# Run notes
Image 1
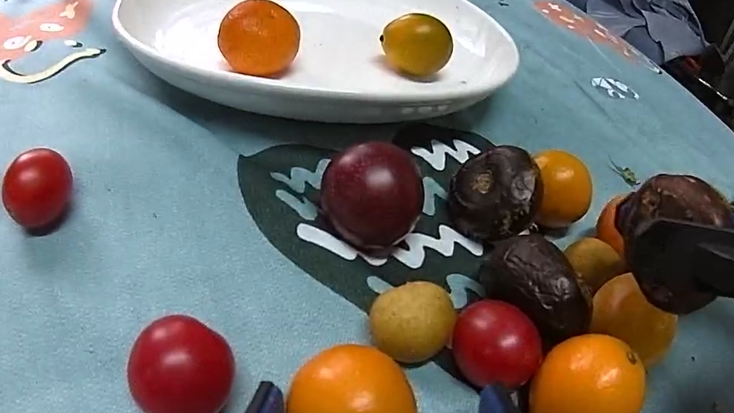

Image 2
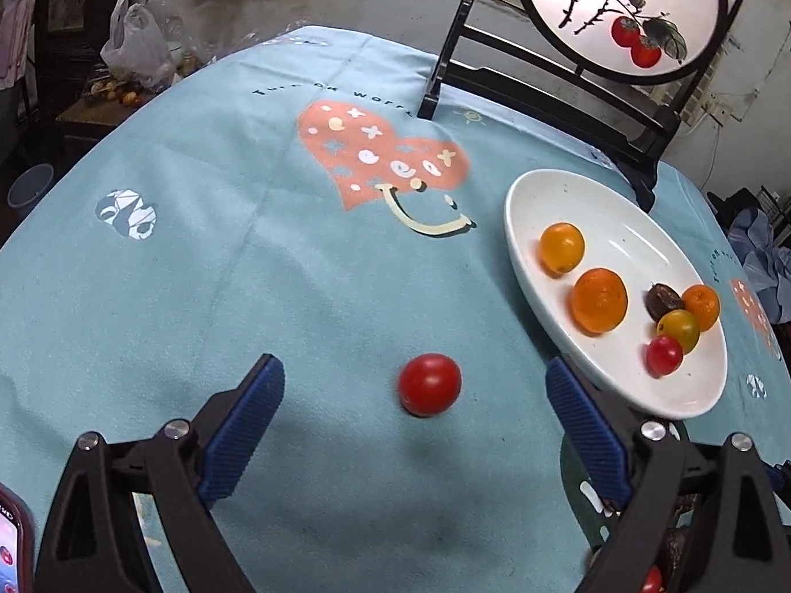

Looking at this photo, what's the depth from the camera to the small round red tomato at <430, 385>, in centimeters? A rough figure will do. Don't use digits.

Fifteen centimetres.

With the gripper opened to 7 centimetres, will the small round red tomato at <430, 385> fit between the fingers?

Yes.

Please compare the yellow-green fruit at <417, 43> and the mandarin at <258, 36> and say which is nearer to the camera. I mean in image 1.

The mandarin.

